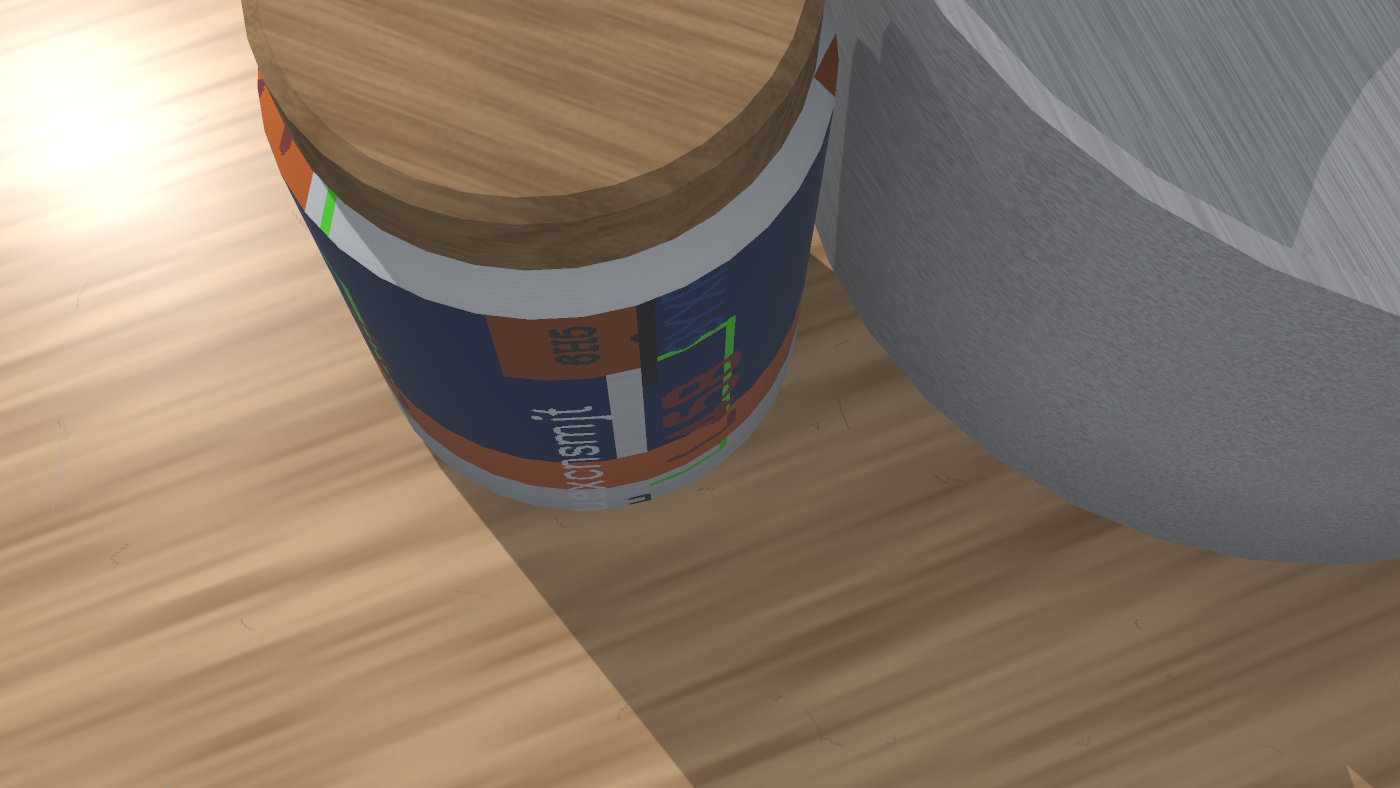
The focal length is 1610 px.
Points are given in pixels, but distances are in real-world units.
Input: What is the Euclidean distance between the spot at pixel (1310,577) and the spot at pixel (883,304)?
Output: 7.9 centimetres
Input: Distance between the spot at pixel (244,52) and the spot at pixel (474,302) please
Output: 13.0 centimetres
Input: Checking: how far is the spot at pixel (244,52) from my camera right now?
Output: 28.2 centimetres
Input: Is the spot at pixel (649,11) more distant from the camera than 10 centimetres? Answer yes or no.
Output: Yes
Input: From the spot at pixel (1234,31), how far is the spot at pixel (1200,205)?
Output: 12.8 centimetres
